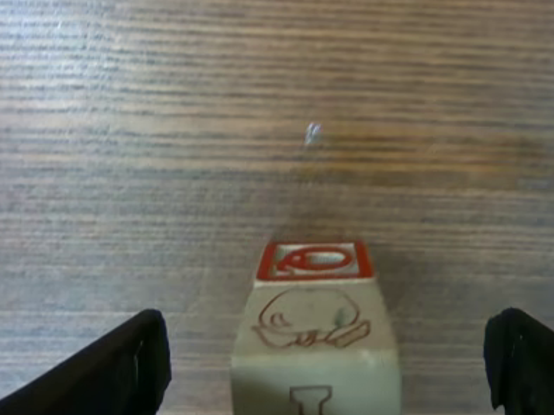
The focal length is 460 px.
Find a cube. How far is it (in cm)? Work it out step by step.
Pixel: (314, 356)
Endpoints: (238, 333), (391, 333)
Apparent size = 391 − 238 = 153 px
Real size ≈ 2.9 cm
Depth = focal length × real size / apparent size = 460 × 2.9 / 153 = 8.7 cm
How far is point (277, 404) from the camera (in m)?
0.080
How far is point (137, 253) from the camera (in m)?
0.137
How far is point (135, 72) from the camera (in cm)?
12.8
